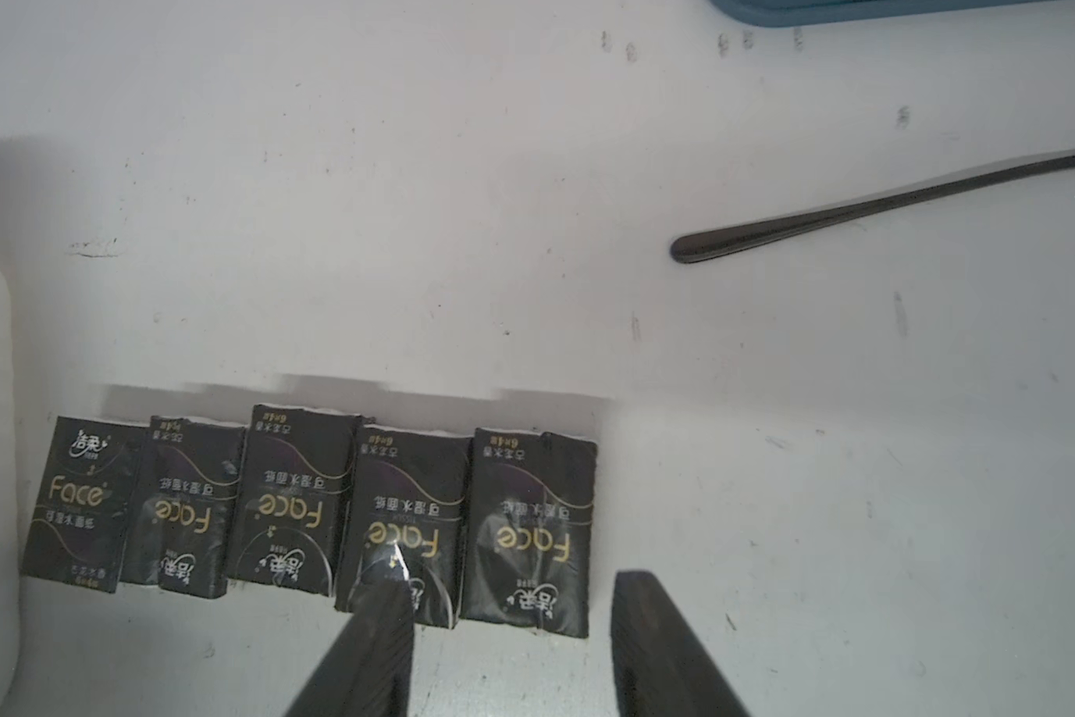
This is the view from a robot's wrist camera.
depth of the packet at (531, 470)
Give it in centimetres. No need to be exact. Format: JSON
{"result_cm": 18}

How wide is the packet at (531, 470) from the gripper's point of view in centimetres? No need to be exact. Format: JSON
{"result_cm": 4}

